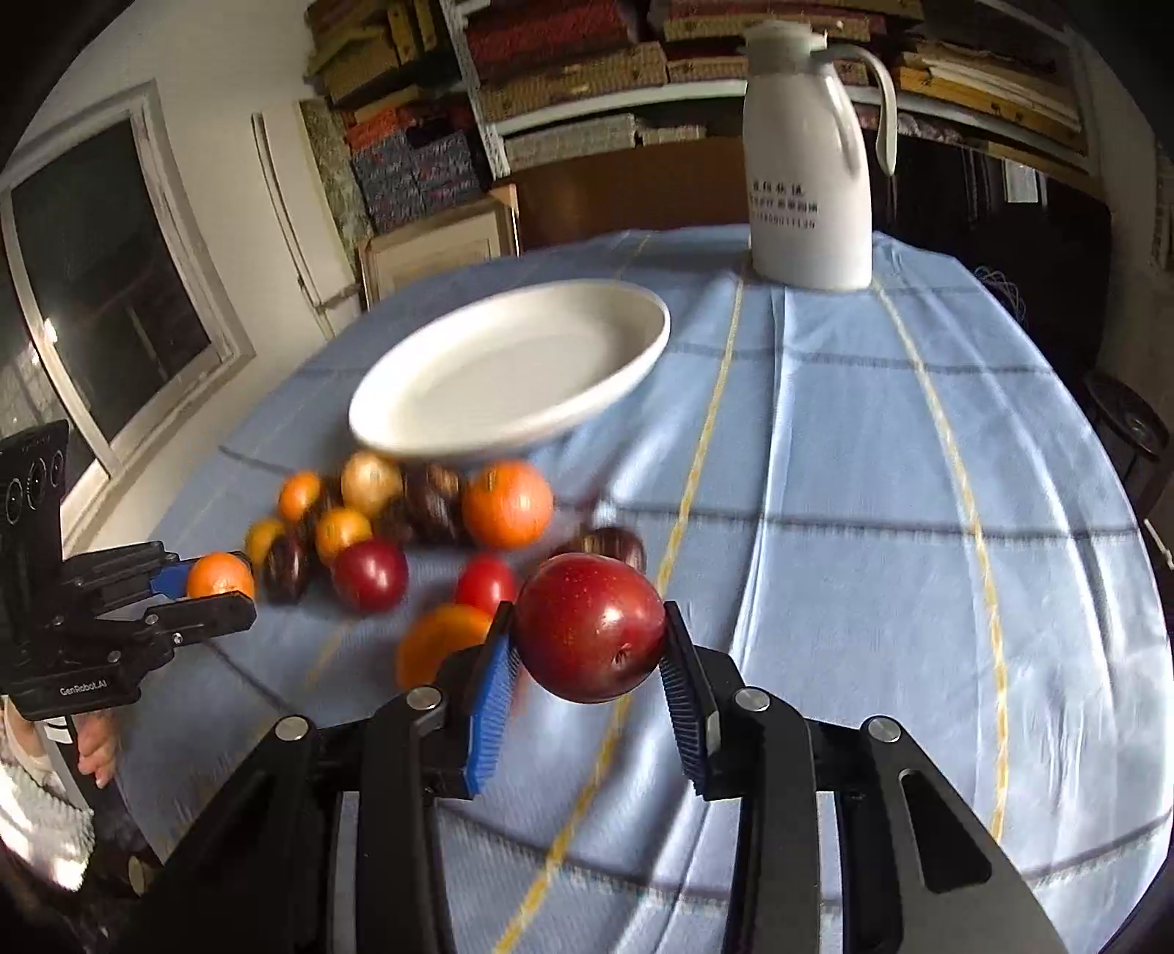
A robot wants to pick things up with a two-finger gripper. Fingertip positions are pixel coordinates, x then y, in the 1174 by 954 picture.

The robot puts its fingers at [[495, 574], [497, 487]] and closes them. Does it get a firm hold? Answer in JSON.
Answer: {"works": true}

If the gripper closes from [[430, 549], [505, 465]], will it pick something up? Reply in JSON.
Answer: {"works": false, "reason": "slips"}

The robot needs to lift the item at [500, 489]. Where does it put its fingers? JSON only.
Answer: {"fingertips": [[481, 573], [558, 478]]}

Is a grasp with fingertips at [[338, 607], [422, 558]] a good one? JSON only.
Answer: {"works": true}

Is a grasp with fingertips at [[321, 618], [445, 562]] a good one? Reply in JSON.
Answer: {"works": true}

